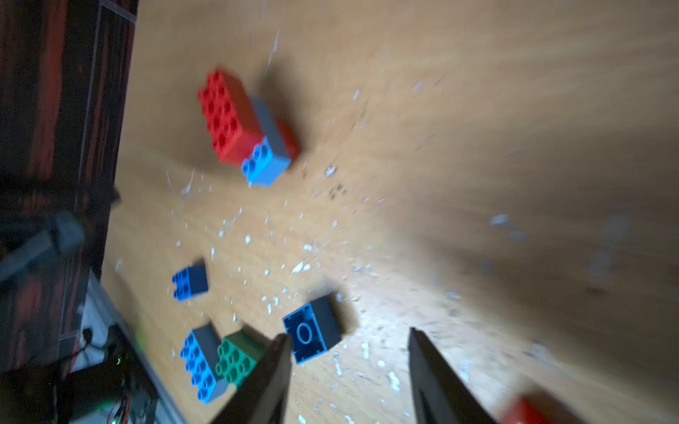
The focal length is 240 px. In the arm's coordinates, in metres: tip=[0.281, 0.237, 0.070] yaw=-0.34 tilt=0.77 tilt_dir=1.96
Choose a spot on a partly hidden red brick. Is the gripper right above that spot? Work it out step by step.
Partly hidden red brick: pixel (290, 140)
Where the gripper would land: (401, 304)
Offset right in the image ≈ -0.091 m
Offset up in the image ≈ 0.114 m
Image right, in the arm's axes = (cos(yaw), sin(yaw)) = (cos(-0.34), sin(-0.34)) = (0.943, -0.333)
Image up, in the arm's axes = (-sin(yaw), cos(yaw)) = (0.333, 0.943)
Move = offset right · image right + offset up · image up = -0.091 · (0.943, -0.333) + 0.114 · (0.333, 0.943) = (-0.048, 0.138) m
New position = tip + move = (0.281, 0.237) + (-0.048, 0.138) = (0.233, 0.375) m
Distance to move = √((-0.048)² + 0.138²) = 0.146 m
Lined up (within 0.02 m)? 0.146 ≥ 0.02, so no
